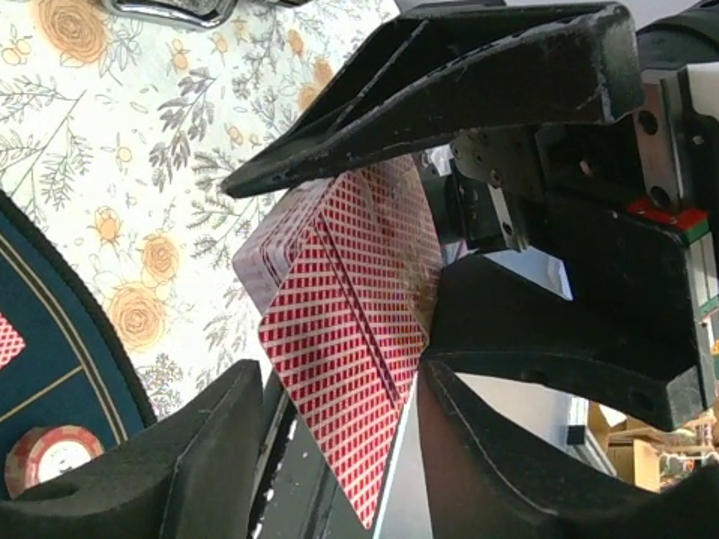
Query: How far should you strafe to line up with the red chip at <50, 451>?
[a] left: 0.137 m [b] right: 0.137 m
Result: a
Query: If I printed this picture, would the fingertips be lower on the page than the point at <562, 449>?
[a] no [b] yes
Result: a
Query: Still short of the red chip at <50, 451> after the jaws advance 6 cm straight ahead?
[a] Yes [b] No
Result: b
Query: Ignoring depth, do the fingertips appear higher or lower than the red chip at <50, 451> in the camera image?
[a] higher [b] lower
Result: a
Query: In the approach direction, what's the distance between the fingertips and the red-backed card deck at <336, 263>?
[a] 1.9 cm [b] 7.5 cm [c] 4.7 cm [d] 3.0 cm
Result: d
